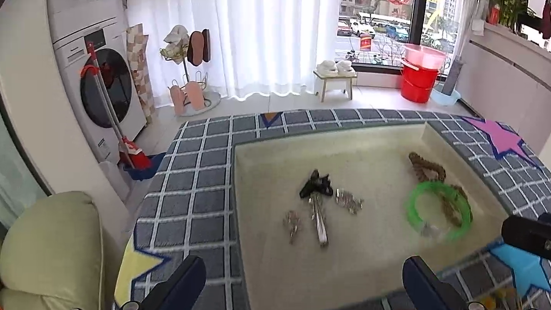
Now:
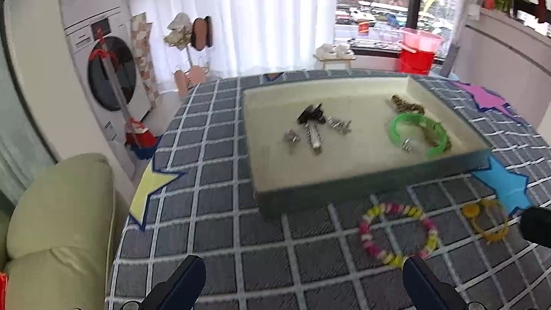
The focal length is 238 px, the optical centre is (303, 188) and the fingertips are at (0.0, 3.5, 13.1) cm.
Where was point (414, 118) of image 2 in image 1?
[435, 186]
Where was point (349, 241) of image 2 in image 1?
out of view
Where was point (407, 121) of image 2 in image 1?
[426, 190]
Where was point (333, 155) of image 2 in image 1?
[341, 247]
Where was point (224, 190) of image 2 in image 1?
[216, 289]
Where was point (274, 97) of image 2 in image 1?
[272, 155]
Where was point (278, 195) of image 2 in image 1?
out of view
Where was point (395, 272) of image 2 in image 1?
out of view
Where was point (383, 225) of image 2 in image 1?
out of view
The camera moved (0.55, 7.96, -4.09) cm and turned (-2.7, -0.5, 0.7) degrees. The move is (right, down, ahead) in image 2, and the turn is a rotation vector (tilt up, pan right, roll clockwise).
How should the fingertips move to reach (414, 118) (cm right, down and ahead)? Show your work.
Same point in image 1: (435, 186)
Lens distortion: too large to triangulate
Depth ≈ 28.7 cm
Right of the camera ≈ 15.1 cm
Down from the camera ≈ -9.6 cm
From the fingertips = (right, down, depth) − fingertips = (15.1, -9.6, 28.7) − (0.0, 3.5, 13.1) = (15.1, -13.1, 15.6) cm
Would closing now pinch that exact spot? no
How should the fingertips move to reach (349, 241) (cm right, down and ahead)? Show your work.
Same point in image 1: out of view, so can't triangulate
Depth ≈ 19.1 cm
Right of the camera ≈ 3.8 cm
Down from the camera ≈ 4.4 cm
From the fingertips = (right, down, depth) − fingertips = (3.8, 4.4, 19.1) − (0.0, 3.5, 13.1) = (3.8, 0.9, 6.0) cm
Would closing now pinch that exact spot? no
